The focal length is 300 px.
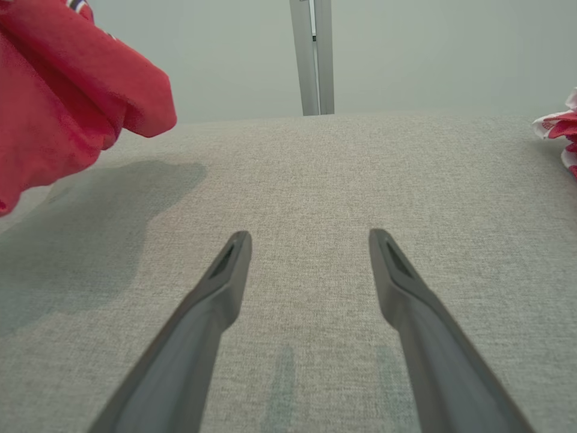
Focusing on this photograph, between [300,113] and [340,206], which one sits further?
[300,113]

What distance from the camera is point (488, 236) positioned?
184 mm

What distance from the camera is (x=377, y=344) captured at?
0.145m

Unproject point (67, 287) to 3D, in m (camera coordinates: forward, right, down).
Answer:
(0.198, -0.148, 0.048)

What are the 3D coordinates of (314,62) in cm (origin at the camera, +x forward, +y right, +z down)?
(61.6, 5.3, -32.3)

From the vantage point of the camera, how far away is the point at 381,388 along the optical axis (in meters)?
0.131

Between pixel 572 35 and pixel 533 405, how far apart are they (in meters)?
0.698

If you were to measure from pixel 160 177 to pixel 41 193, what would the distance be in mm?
132

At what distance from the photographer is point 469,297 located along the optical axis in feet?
0.511

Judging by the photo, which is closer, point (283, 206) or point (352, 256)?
point (352, 256)

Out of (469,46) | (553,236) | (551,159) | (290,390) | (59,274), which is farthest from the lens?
(469,46)

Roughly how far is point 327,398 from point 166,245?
0.146m

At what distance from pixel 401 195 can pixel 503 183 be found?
8.1cm

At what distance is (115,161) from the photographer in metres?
0.332

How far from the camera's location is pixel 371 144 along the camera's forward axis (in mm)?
289

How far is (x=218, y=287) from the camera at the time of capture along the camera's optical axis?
3.22 inches

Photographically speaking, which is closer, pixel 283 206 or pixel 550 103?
pixel 283 206

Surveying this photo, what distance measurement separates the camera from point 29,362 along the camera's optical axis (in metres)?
0.163

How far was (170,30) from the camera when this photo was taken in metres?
0.606

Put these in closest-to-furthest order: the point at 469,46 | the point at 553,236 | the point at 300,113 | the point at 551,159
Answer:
the point at 553,236 < the point at 551,159 < the point at 469,46 < the point at 300,113

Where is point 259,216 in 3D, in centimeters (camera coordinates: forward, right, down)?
(22.3, -2.2, 0.0)

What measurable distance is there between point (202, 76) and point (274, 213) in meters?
0.566

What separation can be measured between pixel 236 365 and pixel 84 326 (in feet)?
0.324
